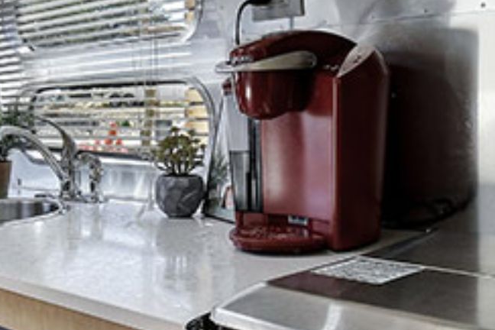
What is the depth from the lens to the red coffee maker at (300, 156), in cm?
120.5
